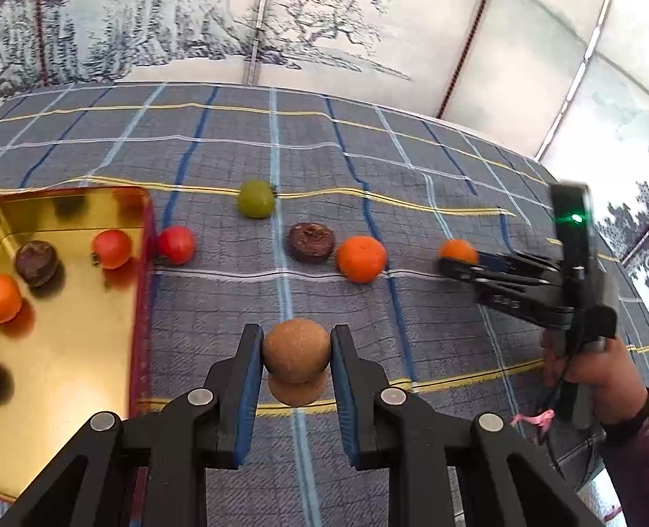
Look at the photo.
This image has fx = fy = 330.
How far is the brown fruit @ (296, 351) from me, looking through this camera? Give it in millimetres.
roughly 101 mm

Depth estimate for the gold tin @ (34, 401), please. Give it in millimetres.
roughly 142 mm

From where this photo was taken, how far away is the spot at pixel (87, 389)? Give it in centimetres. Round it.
roughly 16 cm

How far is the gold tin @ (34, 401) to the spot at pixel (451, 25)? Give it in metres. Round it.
roughly 0.95 m

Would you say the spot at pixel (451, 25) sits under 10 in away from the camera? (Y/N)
N

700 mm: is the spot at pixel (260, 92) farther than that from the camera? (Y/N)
N

